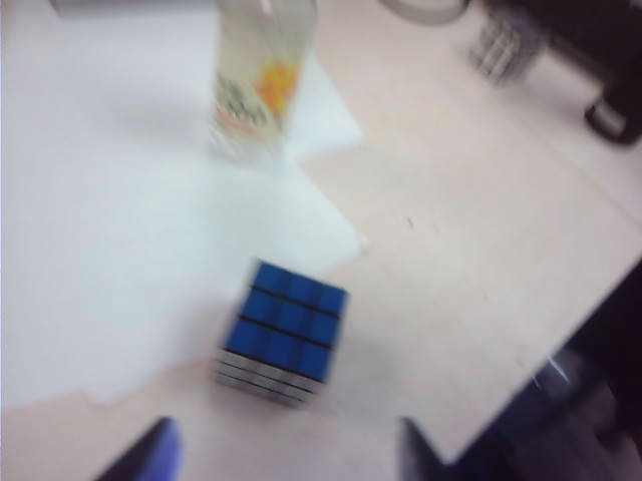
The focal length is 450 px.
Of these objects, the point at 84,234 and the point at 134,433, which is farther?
the point at 84,234

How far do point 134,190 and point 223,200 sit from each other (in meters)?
0.06

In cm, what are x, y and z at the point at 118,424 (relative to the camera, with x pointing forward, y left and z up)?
(24.6, 11.3, -9.8)

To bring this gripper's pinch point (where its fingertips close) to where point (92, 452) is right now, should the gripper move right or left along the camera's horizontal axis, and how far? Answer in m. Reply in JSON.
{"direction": "left", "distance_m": 0.113}

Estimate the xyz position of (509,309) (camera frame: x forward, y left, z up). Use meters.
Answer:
(0.364, -0.143, -0.054)

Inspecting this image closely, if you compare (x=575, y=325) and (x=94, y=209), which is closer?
(x=94, y=209)

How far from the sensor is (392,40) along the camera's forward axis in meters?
0.55

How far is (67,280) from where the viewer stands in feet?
0.93

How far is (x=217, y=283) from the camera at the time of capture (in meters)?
0.31

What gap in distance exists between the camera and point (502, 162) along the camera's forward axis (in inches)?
18.50

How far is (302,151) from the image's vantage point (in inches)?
15.80

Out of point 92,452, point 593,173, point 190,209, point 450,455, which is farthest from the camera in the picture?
point 593,173

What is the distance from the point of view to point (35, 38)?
15.49 inches

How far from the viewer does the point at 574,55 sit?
2.106 feet

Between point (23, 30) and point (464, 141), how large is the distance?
0.42 m

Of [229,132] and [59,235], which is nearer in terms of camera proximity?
[59,235]

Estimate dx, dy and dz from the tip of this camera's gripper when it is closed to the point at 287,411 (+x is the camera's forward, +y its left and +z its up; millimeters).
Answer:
(179, 16, -64)

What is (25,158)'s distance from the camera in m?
0.32

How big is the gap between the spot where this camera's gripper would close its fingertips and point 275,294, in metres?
0.16

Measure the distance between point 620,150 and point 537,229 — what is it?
0.716ft

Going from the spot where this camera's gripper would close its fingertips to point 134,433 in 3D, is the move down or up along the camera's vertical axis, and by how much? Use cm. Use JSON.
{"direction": "down", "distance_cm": 6.5}

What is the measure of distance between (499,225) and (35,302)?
1.187 ft

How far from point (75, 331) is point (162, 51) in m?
0.28

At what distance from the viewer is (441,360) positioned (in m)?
0.32

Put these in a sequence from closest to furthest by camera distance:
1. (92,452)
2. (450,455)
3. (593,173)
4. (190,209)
(92,452) < (450,455) < (190,209) < (593,173)

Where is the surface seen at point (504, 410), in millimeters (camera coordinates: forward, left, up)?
(318, -121, -117)

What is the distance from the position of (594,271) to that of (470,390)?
19.1cm
